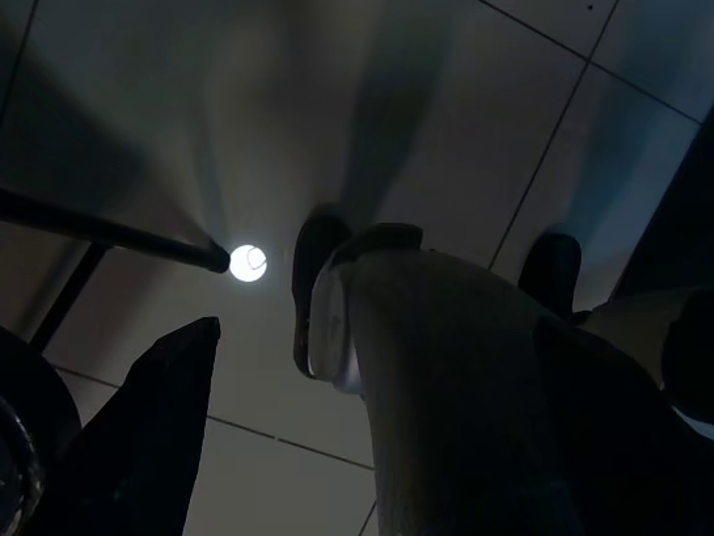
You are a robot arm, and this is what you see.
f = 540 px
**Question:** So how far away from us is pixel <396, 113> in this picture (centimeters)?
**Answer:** 61cm from the camera.

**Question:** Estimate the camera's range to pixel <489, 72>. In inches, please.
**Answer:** Approximately 24in.

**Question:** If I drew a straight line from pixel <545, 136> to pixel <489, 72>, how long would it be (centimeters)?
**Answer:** 10cm or so.

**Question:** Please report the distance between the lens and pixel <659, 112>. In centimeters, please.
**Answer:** That's 66cm.

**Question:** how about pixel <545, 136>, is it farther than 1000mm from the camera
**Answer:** No.

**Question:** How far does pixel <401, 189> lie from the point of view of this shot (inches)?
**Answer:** Close to 25in.

